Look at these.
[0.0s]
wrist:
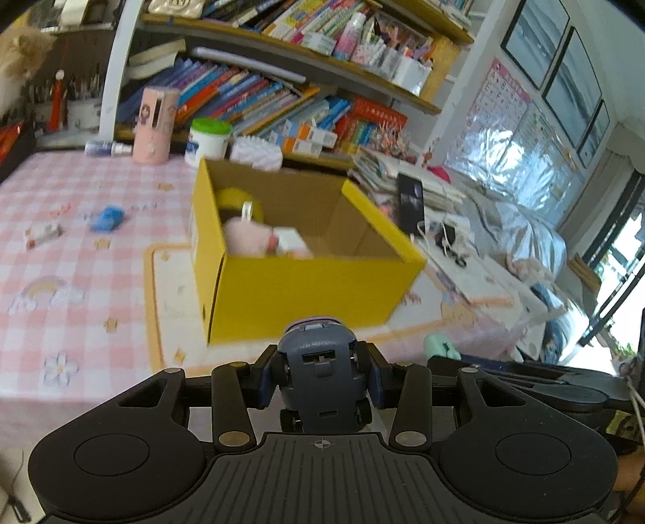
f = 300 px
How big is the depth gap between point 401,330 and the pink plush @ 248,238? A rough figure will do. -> Around 93mm
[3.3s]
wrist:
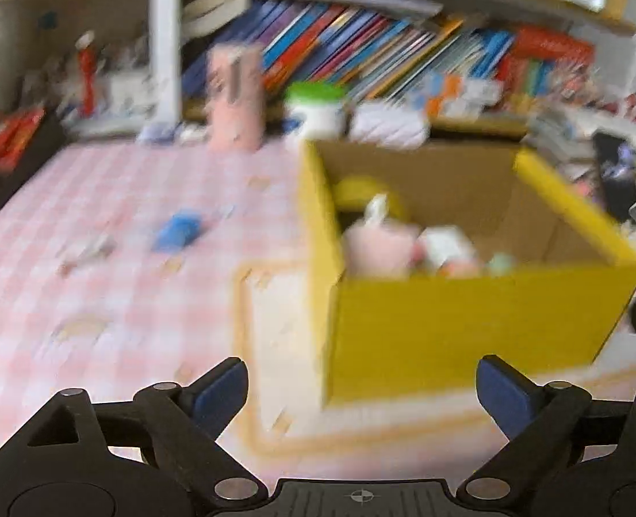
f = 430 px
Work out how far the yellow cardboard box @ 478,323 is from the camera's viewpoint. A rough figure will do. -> Around 247mm
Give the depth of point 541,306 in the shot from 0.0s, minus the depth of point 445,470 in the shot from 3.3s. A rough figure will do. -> 892mm
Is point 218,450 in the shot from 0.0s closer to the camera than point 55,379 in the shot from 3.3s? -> Yes
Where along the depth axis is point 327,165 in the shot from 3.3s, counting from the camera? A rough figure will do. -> Around 393mm
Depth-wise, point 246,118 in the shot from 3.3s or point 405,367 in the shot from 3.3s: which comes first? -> Point 405,367 in the shot from 3.3s
